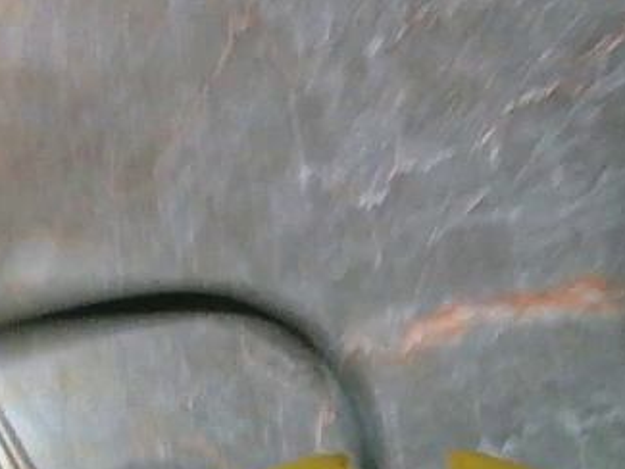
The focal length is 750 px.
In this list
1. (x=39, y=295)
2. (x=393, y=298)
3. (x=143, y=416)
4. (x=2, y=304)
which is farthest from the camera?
(x=2, y=304)

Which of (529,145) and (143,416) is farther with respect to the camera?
(143,416)

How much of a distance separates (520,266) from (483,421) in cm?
3.0

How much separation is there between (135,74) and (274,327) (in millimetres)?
124

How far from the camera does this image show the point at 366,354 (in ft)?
0.534

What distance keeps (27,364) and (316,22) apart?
1.230 feet

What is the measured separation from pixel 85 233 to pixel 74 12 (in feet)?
0.319

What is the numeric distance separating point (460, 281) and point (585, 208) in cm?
3.2

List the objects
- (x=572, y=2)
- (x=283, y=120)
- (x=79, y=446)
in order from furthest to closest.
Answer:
(x=79, y=446)
(x=283, y=120)
(x=572, y=2)

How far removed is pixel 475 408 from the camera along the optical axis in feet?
0.439

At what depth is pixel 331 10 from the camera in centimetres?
16.3

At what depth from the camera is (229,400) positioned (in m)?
0.227

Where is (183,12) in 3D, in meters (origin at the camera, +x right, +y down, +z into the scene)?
(-0.039, -0.068, 0.233)

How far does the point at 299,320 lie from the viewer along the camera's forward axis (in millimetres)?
187

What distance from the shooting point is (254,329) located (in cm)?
20.8

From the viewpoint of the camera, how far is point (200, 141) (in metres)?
0.229

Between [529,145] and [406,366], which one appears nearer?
[529,145]

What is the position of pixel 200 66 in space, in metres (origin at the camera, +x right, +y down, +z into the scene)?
(-0.032, -0.050, 0.225)

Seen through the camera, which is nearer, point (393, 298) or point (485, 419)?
point (485, 419)

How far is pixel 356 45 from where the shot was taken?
15.6 centimetres

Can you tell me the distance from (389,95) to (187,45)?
0.104 meters

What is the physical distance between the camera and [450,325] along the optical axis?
0.452ft

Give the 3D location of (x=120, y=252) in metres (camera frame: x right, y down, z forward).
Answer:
(-0.075, 0.007, 0.306)
